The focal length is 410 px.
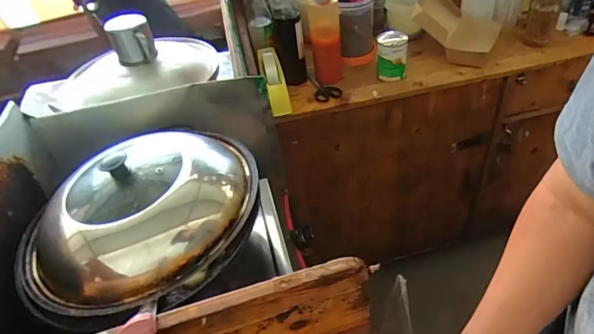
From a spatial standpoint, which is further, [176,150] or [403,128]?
[403,128]

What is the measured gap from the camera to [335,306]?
1.567 feet

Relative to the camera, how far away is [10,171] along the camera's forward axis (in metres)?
0.645

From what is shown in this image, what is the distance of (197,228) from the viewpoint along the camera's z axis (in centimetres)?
59.8

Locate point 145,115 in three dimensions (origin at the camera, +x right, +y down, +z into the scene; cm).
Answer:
(-27.2, -9.6, 78.1)

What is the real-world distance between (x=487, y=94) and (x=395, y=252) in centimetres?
64.3

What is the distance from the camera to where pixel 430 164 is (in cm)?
116.0

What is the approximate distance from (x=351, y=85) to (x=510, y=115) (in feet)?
1.492

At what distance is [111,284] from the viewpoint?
538 millimetres

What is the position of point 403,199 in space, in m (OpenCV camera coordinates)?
(0.334, 0.102, 1.233)

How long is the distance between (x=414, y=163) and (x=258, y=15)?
0.585 meters

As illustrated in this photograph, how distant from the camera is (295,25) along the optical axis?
2.975ft

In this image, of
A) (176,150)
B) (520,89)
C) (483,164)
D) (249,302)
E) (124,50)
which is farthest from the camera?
(483,164)

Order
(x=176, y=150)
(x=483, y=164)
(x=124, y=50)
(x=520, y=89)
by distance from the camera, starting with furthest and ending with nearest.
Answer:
(x=483, y=164)
(x=520, y=89)
(x=124, y=50)
(x=176, y=150)

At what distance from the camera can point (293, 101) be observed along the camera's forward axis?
980 mm

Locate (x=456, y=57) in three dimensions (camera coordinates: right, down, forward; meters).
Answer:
(0.414, -0.286, 1.007)

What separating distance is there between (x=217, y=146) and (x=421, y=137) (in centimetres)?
62.9

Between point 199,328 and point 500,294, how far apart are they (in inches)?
12.95

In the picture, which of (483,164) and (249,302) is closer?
(249,302)

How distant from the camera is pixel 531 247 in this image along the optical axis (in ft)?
1.370

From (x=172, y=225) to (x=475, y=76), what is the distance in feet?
2.562

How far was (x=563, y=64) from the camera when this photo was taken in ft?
3.197
